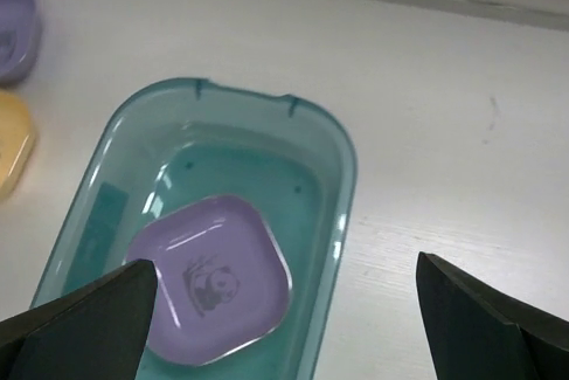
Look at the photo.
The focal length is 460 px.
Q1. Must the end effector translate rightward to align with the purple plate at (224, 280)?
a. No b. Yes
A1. a

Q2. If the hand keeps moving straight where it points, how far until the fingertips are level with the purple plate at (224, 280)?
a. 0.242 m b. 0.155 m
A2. b

